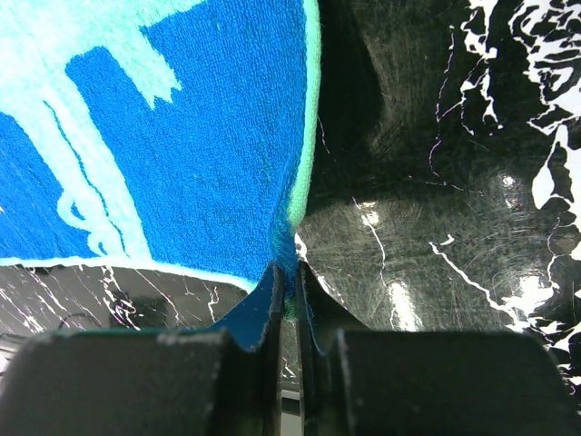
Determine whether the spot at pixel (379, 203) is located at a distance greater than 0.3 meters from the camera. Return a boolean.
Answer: false
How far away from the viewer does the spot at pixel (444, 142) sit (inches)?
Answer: approximately 5.1 inches
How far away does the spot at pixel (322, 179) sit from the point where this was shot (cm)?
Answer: approximately 16.1 centimeters
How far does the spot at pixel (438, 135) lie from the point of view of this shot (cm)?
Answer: approximately 12.9 centimeters
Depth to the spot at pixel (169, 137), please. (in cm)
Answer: approximately 18.7 centimeters
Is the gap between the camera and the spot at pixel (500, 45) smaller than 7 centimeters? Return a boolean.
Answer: false
